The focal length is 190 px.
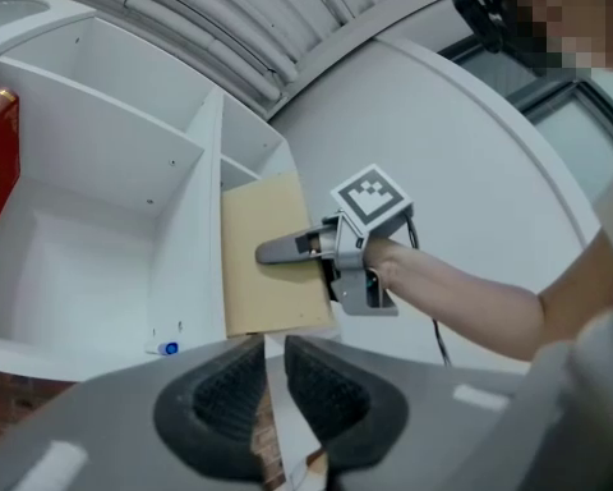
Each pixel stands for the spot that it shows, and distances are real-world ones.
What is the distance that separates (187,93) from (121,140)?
32.3cm

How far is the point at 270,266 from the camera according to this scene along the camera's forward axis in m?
0.242

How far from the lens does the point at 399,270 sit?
0.688 ft

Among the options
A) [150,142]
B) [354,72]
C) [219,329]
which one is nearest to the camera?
[219,329]

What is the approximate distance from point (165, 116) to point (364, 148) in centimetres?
80.4

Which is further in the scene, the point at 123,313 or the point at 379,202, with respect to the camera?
the point at 123,313

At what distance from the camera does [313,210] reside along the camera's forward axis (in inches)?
35.74

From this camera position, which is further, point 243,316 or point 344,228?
point 243,316

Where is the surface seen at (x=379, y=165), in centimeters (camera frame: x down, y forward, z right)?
(-33.3, 77.1, 31.7)

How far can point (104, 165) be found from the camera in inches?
8.28

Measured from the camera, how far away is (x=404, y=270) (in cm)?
20.8

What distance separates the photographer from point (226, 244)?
0.259 meters

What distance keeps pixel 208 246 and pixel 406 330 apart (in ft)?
2.069

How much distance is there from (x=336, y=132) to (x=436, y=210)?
652 millimetres

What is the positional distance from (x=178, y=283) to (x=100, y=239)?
0.234m

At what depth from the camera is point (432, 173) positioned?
643 mm

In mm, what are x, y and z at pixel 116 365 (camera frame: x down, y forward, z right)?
(211, 200, -309)

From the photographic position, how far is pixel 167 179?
0.977 ft

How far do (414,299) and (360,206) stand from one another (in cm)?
12.1

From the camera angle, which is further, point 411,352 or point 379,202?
point 411,352

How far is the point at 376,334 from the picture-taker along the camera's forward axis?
61.8cm

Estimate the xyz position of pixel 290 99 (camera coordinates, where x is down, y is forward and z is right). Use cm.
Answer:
(-112.4, 125.6, -8.8)

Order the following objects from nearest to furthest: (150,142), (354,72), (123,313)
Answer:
(150,142) < (123,313) < (354,72)
